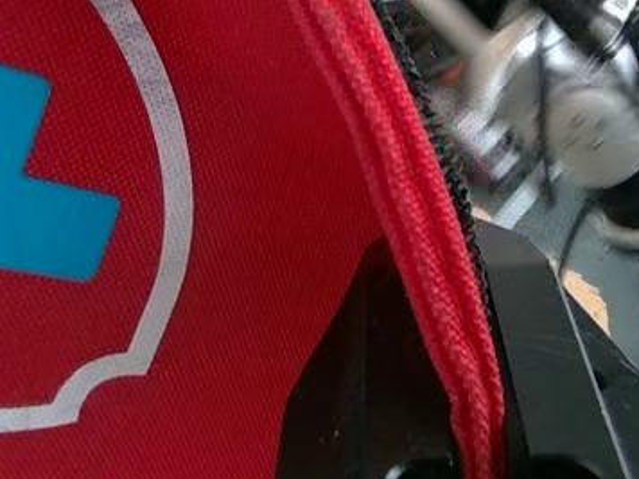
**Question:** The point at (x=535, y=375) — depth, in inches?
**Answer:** 2.4 inches, roughly.

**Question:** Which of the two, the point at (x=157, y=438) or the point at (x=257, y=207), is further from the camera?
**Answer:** The point at (x=157, y=438) is farther.

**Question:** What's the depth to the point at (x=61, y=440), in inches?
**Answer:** 5.4 inches.

